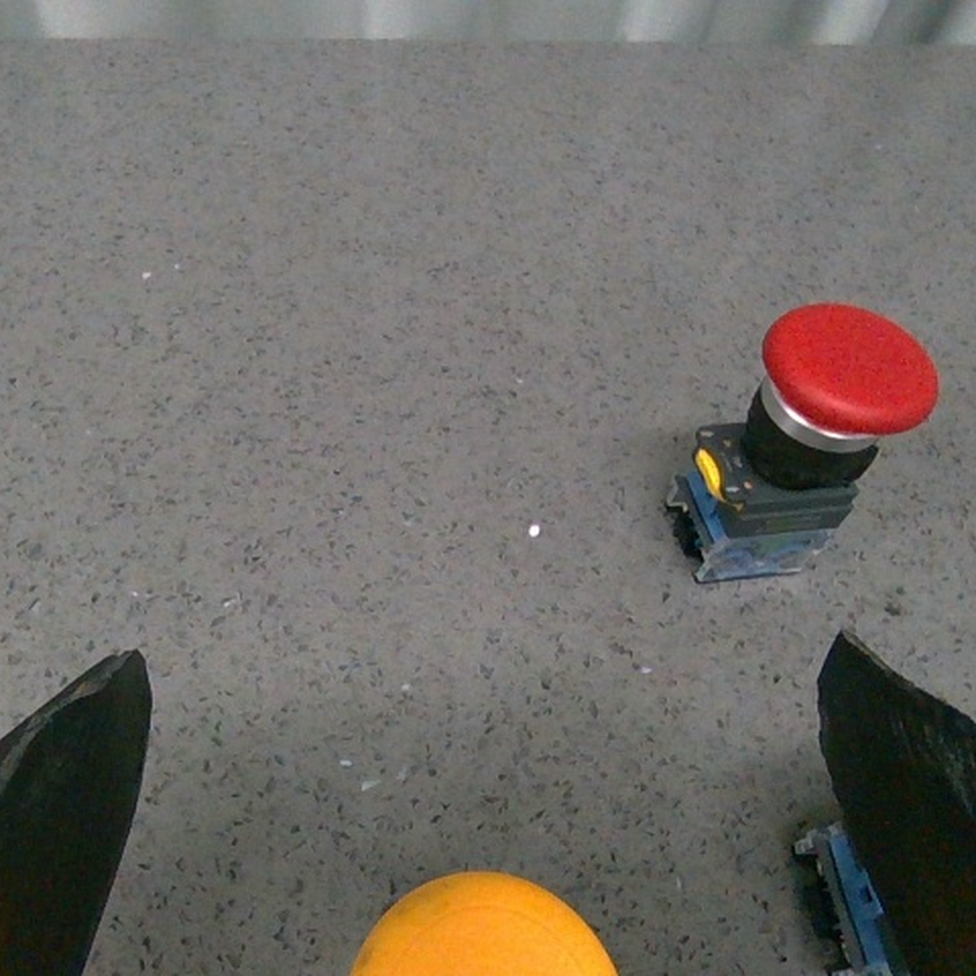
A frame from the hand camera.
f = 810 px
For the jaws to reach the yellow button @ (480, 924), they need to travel 0.2 centimetres to the right, 3.4 centimetres down and 1.2 centimetres back.
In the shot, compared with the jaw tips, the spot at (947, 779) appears lower.
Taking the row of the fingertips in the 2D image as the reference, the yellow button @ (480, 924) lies below it.
